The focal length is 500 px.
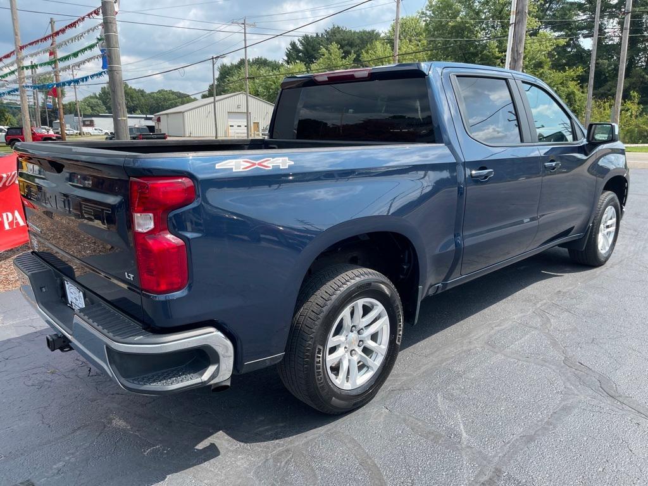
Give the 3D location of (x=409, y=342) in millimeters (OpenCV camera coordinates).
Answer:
(654, 756, 3838)

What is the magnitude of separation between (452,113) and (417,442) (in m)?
2.09

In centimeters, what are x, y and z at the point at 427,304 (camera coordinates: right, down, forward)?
(94, 56, 458)

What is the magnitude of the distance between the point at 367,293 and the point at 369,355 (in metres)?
0.45

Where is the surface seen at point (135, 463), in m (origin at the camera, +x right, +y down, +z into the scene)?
(-0.93, 1.09, 2.49)

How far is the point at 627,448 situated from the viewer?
8.36 feet

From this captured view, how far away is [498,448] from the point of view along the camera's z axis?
2.56 metres

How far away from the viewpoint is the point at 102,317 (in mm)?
2342

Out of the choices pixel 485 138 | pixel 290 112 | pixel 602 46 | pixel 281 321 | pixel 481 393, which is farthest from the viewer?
pixel 602 46

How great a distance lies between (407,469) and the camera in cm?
242

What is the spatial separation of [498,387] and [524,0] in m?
13.1

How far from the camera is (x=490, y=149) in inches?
141

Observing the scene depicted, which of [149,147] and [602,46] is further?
[602,46]

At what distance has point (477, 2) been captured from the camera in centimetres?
3875

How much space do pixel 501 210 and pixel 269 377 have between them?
2071mm

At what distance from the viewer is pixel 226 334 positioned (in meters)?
2.33

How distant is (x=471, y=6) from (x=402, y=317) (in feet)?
138

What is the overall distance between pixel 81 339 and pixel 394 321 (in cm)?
170

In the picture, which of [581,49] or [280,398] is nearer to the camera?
[280,398]

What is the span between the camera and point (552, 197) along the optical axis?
14.2 feet

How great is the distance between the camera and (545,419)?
281 cm

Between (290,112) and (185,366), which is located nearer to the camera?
(185,366)

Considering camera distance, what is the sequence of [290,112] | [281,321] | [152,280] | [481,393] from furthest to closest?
[290,112]
[481,393]
[281,321]
[152,280]
